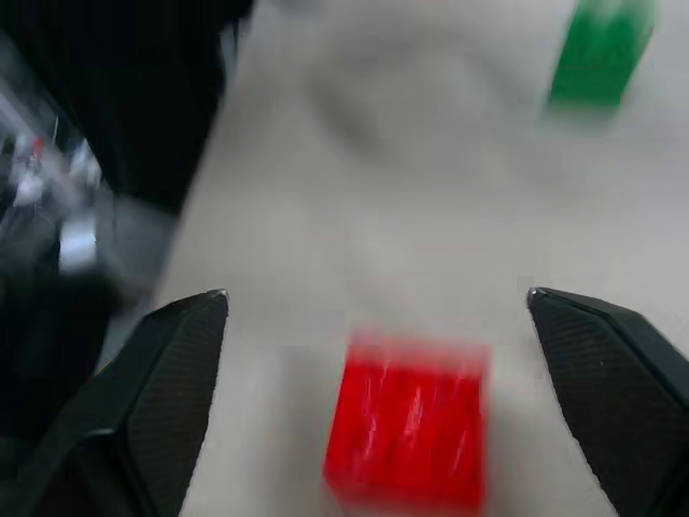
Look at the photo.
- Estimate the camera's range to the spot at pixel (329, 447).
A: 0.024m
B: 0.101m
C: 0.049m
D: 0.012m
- B
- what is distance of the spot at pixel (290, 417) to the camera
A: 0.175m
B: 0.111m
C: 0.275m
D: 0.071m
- B
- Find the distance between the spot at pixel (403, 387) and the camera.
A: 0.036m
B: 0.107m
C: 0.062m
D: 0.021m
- B
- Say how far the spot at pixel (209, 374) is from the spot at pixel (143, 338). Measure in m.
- 0.019m
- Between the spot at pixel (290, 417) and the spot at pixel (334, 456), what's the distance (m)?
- 0.017m
